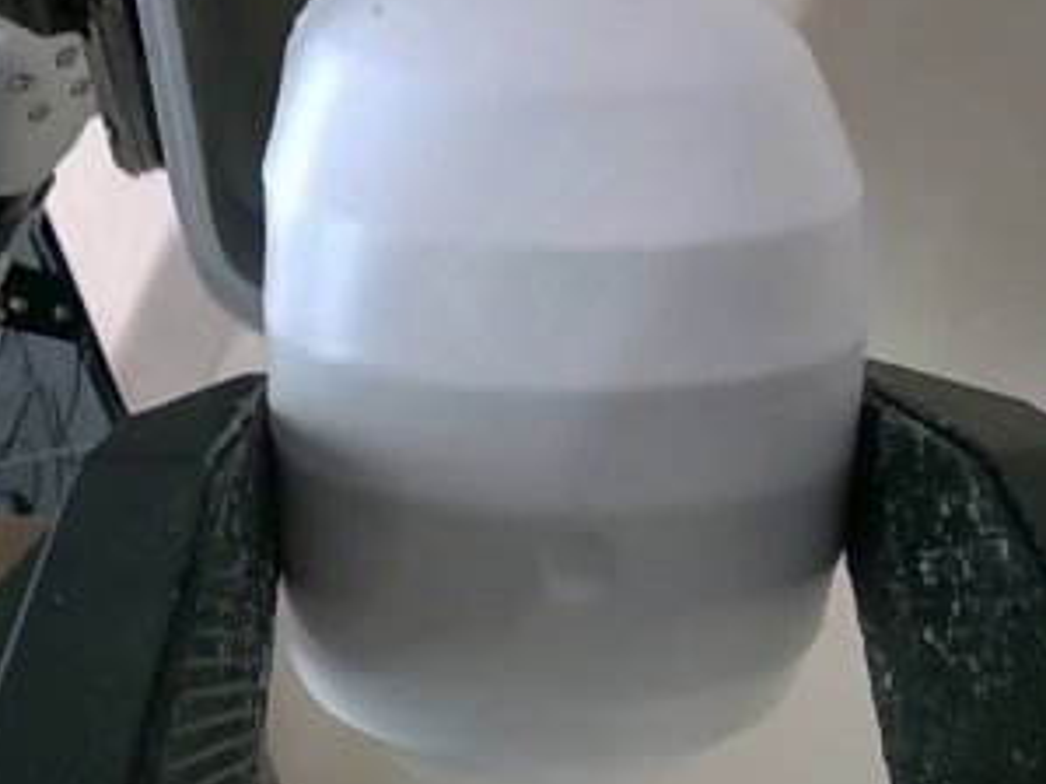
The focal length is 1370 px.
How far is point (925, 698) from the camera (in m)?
0.08
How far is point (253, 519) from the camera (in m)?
0.09
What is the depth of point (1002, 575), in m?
0.07
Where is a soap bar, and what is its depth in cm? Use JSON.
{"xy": [561, 344], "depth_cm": 8.3}
